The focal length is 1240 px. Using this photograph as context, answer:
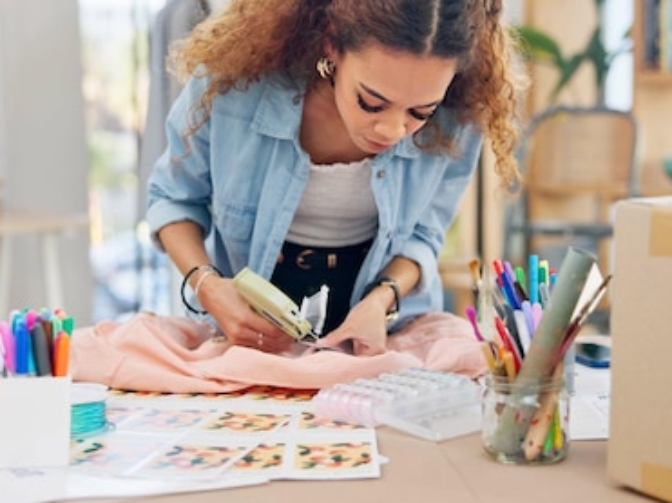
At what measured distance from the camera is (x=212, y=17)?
1.88 m

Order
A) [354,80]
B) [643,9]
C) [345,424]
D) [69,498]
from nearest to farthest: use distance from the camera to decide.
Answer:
[69,498] < [345,424] < [354,80] < [643,9]

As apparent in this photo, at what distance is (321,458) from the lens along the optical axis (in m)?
1.19

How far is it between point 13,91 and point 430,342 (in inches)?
106

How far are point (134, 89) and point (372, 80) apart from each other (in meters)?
2.51

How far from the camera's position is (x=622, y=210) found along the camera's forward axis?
1083mm

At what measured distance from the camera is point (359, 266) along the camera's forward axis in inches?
73.1

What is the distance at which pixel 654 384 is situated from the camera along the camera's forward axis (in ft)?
3.52

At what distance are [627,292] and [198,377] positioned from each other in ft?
1.85

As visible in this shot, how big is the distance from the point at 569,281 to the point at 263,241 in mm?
729

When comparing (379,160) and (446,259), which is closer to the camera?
(379,160)

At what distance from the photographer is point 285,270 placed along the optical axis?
185cm

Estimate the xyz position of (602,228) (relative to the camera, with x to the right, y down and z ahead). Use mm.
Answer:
(871, -74, 4044)

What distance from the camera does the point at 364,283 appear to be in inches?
71.5

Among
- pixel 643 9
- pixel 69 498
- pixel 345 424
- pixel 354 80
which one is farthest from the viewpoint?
pixel 643 9

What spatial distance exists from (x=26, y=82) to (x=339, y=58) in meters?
2.55

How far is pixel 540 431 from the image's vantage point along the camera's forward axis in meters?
1.18

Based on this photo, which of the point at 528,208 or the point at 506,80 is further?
the point at 528,208

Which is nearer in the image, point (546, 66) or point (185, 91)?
point (185, 91)

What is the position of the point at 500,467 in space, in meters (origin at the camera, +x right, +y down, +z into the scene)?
(0.16, 0.20, 1.17)

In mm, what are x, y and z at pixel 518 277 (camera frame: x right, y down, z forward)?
(196, 28, 1324)

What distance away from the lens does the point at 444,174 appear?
188 centimetres

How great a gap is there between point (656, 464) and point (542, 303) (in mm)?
271
